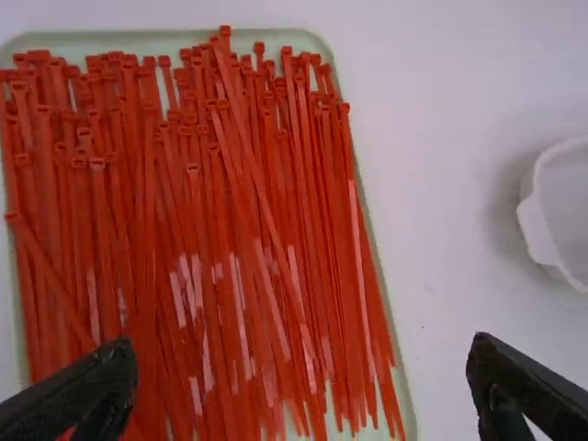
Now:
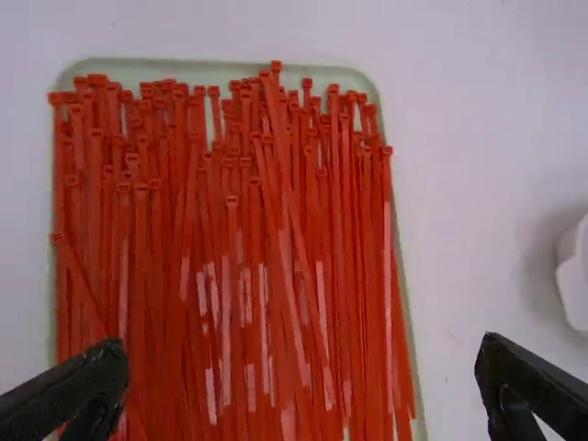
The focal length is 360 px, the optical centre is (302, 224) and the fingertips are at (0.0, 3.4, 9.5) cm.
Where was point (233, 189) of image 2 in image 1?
[193, 157]
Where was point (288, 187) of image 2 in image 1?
[249, 151]
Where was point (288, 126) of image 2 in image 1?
[244, 90]
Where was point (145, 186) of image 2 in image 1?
[101, 160]
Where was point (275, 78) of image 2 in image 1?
[225, 43]
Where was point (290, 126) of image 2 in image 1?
[246, 90]
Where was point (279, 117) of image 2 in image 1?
[234, 82]
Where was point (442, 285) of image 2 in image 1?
[410, 236]
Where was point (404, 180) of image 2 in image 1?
[362, 132]
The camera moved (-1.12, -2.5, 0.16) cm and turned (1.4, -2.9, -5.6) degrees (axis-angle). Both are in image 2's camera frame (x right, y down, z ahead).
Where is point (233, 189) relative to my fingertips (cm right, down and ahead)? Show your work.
Match in image 1: (193, 157)
Lens distortion: small
With the camera's turn undone = (193, 157) rotated by (-1.4, 2.9, 5.6) degrees = (219, 158)
Disparity in y = 158 - 189 = -31 px
Pixels from centre = 158 - 224 = -66 px
Depth = (focal length · move down - pixels from centre · move ahead) / disparity = (360 · (-2.5) - (-66) · 0.16) / (-31) = (-900 - (-10.56)) / (-31) = -889.44 / (-31) = 28.7 cm
Right of the camera = (x - centre x) · depth / focal length = (233 - 302) · 28.7 / 360 = -5.5 cm
Down from the camera = (y - centre y) · depth / focal length = (189 - 224) · 28.7 / 360 = -2.8 cm
From the fingertips = (right, down, depth) - fingertips = (-5.5, -2.8, 28.7) - (0.0, 3.4, 9.5) = (-5.5, -6.2, 19.2) cm
Between the fingers? no
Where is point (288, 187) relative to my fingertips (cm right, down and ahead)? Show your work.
Match in image 1: (249, 151)
Lens distortion: small
With the camera's turn undone = (249, 151) rotated by (-1.4, 2.9, 5.6) degrees = (275, 157)
Disparity in y = 157 - 187 = -30 px
Pixels from centre = 157 - 224 = -67 px
Depth = (focal length · move down - pixels from centre · move ahead) / disparity = (360 · (-2.5) - (-67) · 0.16) / (-30) = (-900 - (-10.72)) / (-30) = -889.28 / (-30) = 29.6 cm
Right of the camera = (x - centre x) · depth / focal length = (288 - 302) · 29.6 / 360 = -1.2 cm
Down from the camera = (y - centre y) · depth / focal length = (187 - 224) · 29.6 / 360 = -3.0 cm
From the fingertips = (right, down, depth) - fingertips = (-1.2, -3.0, 29.6) - (0.0, 3.4, 9.5) = (-1.2, -6.4, 20.1) cm
Between the fingers? no
